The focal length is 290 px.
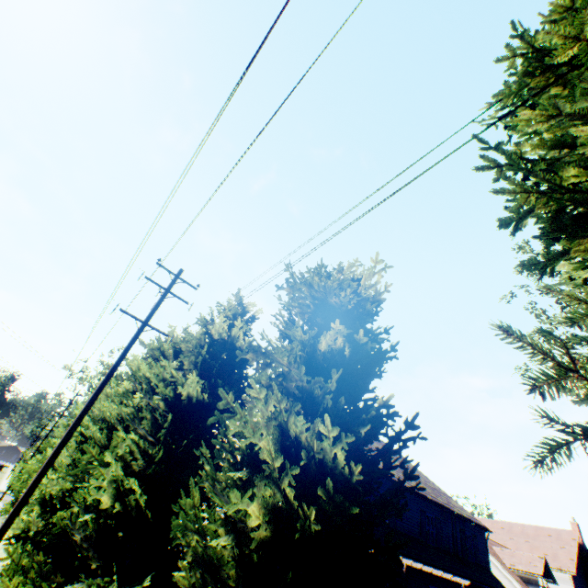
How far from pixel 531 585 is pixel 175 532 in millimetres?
38688

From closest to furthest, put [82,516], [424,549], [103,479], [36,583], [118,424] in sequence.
[36,583] → [82,516] → [103,479] → [118,424] → [424,549]

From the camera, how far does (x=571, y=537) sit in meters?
33.6

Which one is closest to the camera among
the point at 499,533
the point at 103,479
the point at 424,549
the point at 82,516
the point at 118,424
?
the point at 82,516

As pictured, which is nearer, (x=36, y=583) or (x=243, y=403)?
(x=36, y=583)

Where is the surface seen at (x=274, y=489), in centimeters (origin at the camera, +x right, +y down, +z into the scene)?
(-22, 216, 325)

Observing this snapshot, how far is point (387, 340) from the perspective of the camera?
5.62m

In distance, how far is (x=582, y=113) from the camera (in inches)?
89.7

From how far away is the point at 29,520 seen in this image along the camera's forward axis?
9.75 meters

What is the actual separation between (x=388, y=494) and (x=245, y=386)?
591 cm

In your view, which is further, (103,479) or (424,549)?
(424,549)

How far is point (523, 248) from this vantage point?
18.5 m

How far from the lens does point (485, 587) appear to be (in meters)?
18.3

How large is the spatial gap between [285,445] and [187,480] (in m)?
5.35

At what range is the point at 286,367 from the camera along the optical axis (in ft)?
15.9

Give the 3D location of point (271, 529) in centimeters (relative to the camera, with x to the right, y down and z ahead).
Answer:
(-24, 255, 318)

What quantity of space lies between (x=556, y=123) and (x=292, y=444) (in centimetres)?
468

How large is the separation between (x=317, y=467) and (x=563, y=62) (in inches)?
228

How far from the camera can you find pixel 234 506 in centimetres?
301

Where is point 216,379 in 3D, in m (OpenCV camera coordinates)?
(-2.46, 2.73, 9.33)

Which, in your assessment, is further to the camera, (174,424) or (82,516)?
(174,424)

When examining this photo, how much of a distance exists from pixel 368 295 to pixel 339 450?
10.5ft

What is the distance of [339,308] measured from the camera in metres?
5.39
